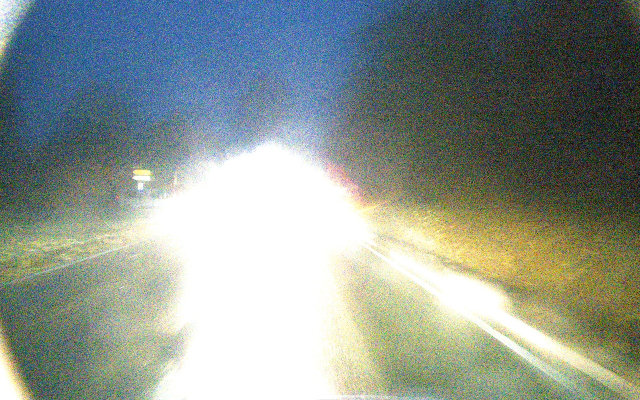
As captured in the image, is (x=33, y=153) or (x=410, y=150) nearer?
(x=33, y=153)

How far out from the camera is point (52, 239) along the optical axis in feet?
55.1

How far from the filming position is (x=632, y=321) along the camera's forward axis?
21.3 ft

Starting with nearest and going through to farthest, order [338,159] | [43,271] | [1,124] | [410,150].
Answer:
[43,271], [1,124], [410,150], [338,159]

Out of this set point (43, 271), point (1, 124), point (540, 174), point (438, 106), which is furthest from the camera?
point (438, 106)

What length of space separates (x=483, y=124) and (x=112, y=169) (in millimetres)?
20904

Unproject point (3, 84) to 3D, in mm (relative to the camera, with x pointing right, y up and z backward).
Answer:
(-12914, 4281, -21571)

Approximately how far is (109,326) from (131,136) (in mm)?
27297

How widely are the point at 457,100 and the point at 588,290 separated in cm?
1951

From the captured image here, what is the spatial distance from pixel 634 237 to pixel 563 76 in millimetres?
8974

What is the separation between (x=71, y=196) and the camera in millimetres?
50273

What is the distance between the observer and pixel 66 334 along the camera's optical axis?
230 inches

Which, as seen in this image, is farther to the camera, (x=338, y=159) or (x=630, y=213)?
(x=338, y=159)

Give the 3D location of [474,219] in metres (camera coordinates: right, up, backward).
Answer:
(4.37, -0.62, -15.76)

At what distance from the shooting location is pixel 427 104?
2615cm

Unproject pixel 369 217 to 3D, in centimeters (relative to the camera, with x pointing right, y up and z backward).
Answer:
(255, -110, -3079)

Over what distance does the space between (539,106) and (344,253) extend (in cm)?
772

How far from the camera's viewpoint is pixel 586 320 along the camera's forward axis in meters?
6.25

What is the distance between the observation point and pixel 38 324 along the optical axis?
6346mm

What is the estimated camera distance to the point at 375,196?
47.0 meters

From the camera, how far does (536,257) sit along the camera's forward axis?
33.5 feet

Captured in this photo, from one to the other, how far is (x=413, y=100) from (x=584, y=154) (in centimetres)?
1725

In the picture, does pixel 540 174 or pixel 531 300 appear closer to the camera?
pixel 531 300
